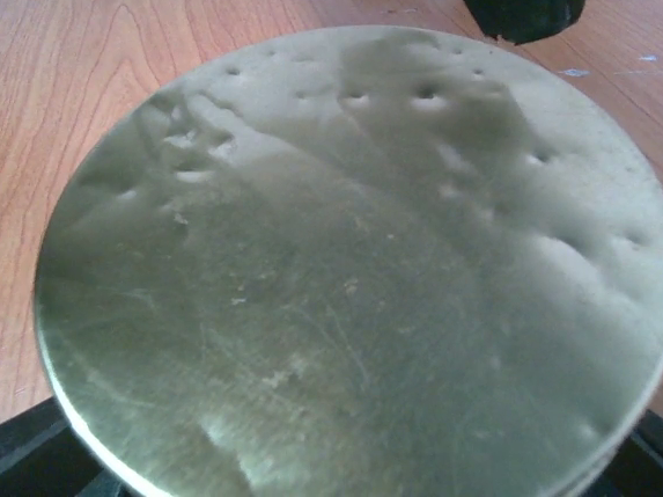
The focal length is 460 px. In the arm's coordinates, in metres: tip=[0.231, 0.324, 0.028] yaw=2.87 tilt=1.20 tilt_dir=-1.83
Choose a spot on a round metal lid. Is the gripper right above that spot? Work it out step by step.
Round metal lid: pixel (368, 260)
Going straight down, the gripper lands at: (359, 379)
Offset right in the image ≈ 0.002 m
Offset up in the image ≈ -0.007 m, ignoring height (the point only appears above the landing spot because of the viewpoint)
Image right, in the arm's axes = (cos(yaw), sin(yaw)) = (cos(2.87), sin(2.87)) = (-0.963, 0.268)
Image up, in the arm's axes = (-sin(yaw), cos(yaw)) = (-0.268, -0.963)
Move = offset right × image right + offset up × image up = 0.002 × (-0.963, 0.268) + (-0.007) × (-0.268, -0.963) = (0.000, 0.007) m
Goal = tip + move = (0.231, 0.324) + (0.000, 0.007) = (0.231, 0.331) m
Distance to move = √(0.000² + 0.007²) = 0.007 m
Lined up (within 0.02 m)? 0.007 < 0.02, so yes
